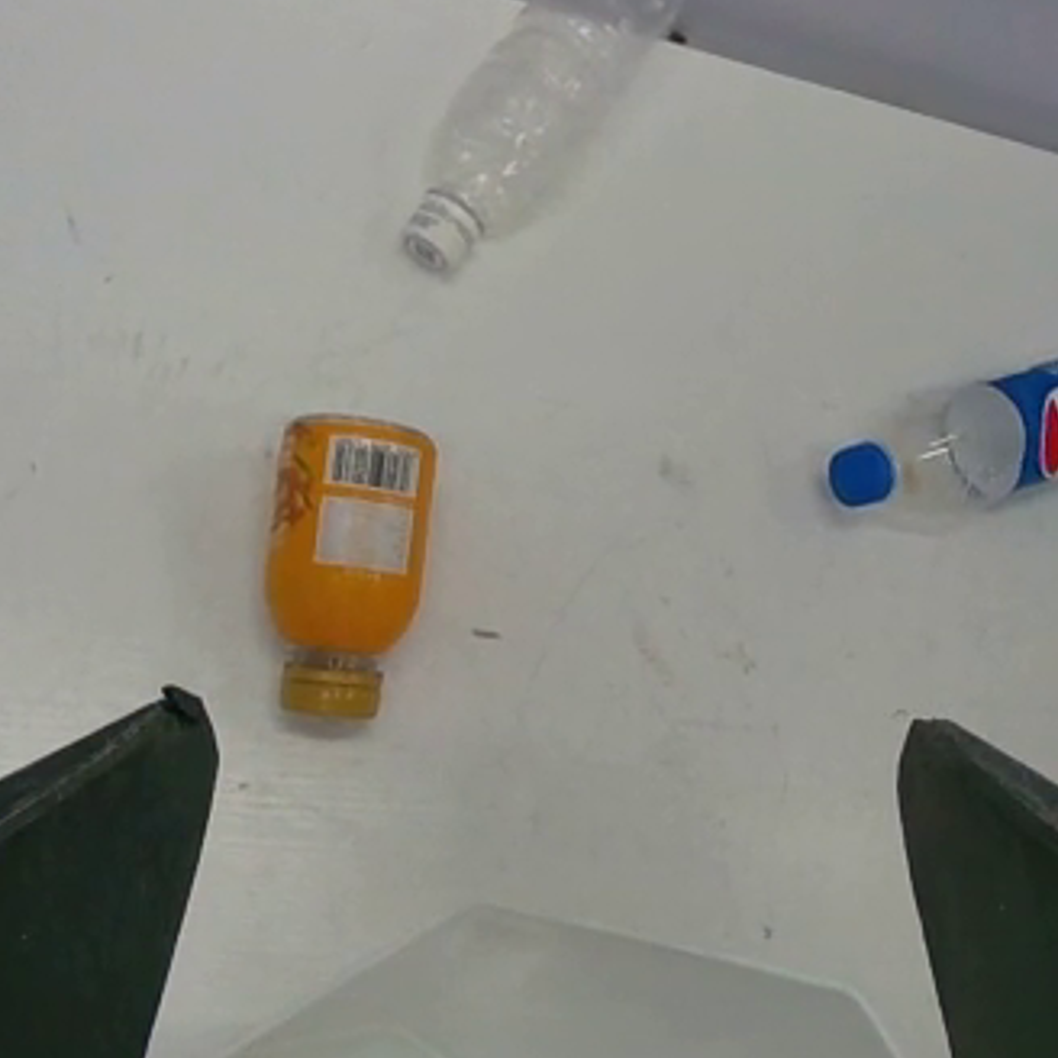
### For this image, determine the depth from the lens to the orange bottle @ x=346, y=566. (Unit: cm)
49.1 centimetres

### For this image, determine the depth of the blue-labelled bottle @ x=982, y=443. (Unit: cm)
64.4 centimetres

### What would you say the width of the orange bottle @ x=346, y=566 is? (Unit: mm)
60 millimetres

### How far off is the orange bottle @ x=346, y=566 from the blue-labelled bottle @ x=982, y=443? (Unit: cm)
33.7 centimetres

